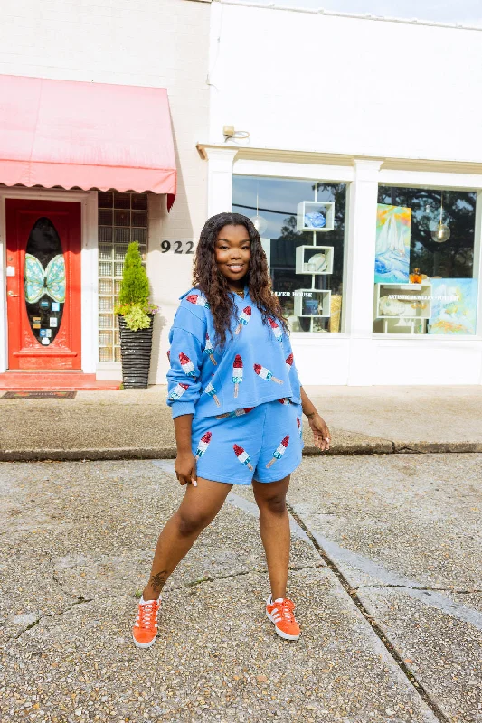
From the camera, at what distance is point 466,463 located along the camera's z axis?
5426 millimetres

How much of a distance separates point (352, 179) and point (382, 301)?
1.83 meters

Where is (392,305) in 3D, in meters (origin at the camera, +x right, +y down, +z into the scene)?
(2.26, -0.83, 9.41)

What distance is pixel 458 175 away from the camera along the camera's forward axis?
9.25 m

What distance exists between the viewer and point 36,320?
8.69 m

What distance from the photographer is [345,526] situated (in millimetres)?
3838

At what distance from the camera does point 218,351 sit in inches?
93.7

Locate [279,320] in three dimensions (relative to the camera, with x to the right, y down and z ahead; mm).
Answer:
(161, -170, 2600)

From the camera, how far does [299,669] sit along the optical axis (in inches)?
92.1

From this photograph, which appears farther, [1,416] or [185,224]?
[185,224]

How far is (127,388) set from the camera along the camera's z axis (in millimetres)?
8242

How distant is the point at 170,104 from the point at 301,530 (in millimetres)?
6615

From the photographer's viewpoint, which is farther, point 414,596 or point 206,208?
point 206,208

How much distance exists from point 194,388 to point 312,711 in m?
1.18

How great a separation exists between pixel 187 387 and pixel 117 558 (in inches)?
55.3

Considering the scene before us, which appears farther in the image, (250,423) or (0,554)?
(0,554)

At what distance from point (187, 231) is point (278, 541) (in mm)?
6559

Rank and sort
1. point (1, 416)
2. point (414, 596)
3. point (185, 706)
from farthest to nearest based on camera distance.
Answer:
point (1, 416) → point (414, 596) → point (185, 706)

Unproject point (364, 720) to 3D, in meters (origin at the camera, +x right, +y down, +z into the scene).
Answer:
(0.41, 1.18, 2.07)

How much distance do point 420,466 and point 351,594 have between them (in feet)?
8.29

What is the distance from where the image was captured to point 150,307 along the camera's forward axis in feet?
26.9

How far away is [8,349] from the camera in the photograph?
8609 mm

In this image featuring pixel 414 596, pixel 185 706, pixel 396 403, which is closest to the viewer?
pixel 185 706
